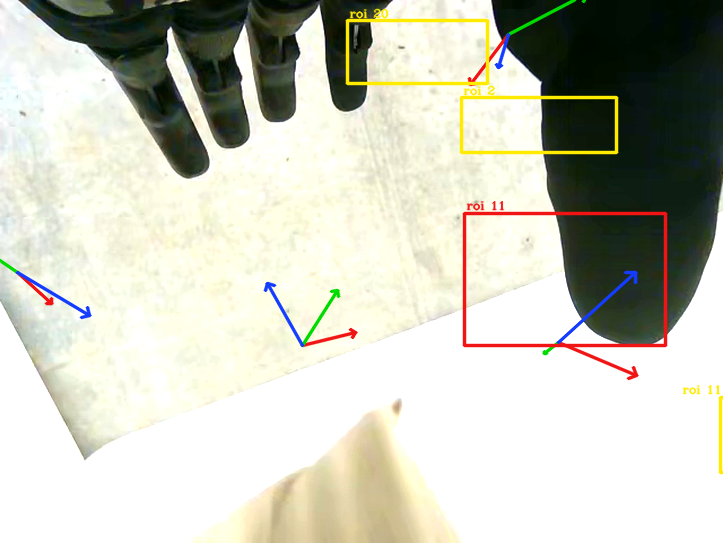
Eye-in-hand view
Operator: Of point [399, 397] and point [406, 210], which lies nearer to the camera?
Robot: Point [399, 397].
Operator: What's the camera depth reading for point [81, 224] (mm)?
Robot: Roughly 613mm.
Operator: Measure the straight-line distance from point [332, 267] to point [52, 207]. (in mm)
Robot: Roughly 398mm.
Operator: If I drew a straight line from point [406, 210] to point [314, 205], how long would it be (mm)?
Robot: Roughly 146mm.
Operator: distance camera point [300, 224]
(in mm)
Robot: Roughly 677mm.
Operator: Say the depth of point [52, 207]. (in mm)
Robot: Roughly 602mm.
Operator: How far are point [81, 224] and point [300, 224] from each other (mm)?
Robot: Roughly 303mm.
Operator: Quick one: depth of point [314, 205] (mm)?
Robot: Roughly 677mm.
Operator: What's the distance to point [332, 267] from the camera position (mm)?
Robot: Roughly 701mm.
